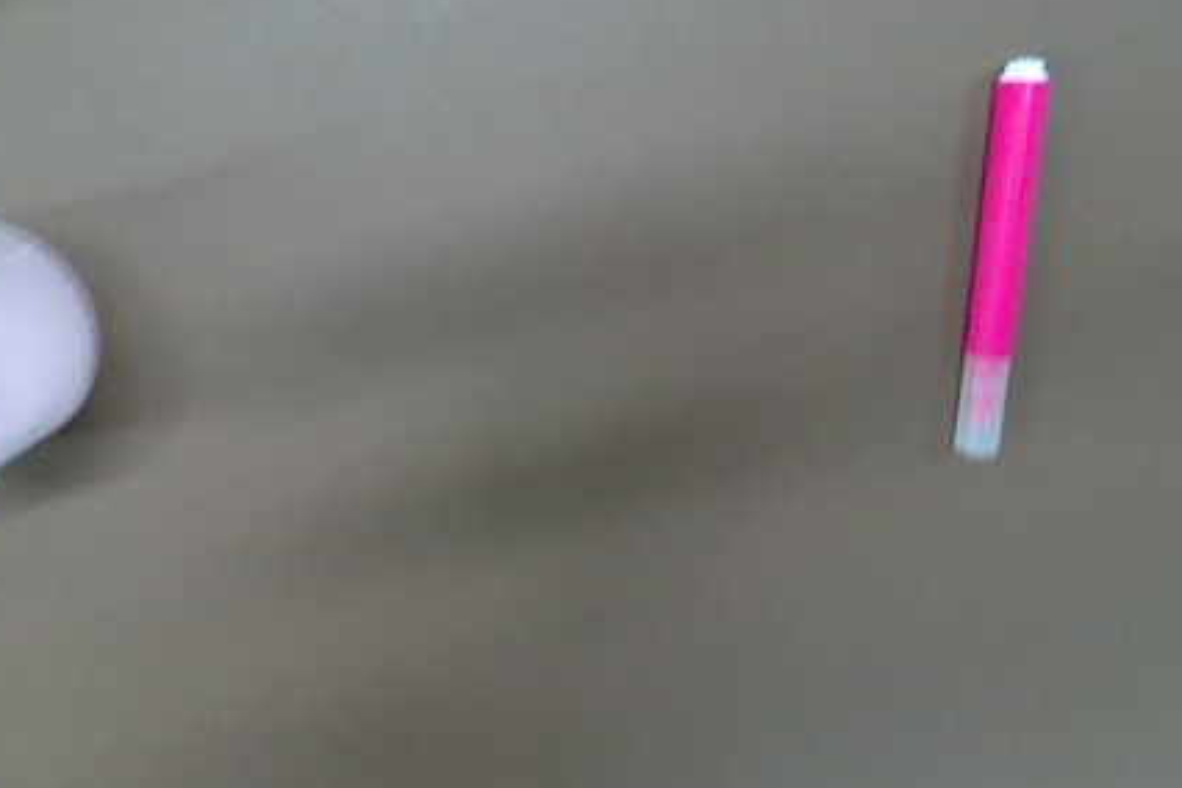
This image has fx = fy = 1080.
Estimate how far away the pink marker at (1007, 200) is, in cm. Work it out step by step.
Physical span ≈ 13.3 cm
Edges: (976, 455), (1025, 59)
Span in the image = √((1025 − 976)² + (455 − 59)²) = 399 px
Depth = focal length × physical span / span in the image = 1080 × 13.3 / 399 = 36.0 cm
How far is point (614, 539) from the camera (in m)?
0.397
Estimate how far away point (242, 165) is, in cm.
35.6
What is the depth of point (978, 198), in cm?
35.9
